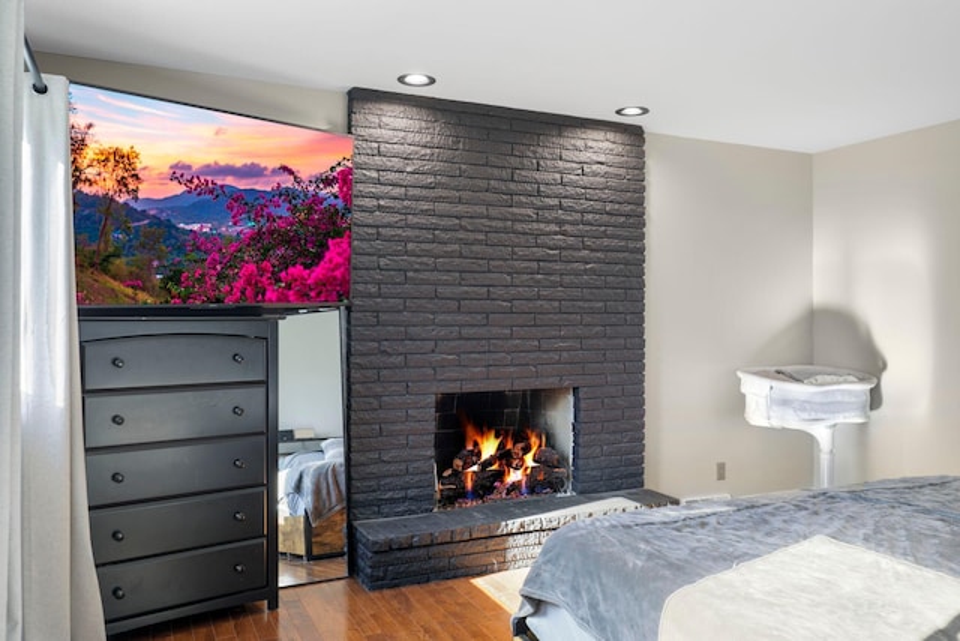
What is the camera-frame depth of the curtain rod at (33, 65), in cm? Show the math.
Edges: (24, 36), (47, 92)
True size parallel to the image plane ≈ 18.9 cm
Apparent size = √((47 - 24)² + (92 - 36)²) = 61 px
Focal length ≈ 760 px
Distance = focal length × true size / apparent size = 760 × 18.9 / 61 = 235.5 cm
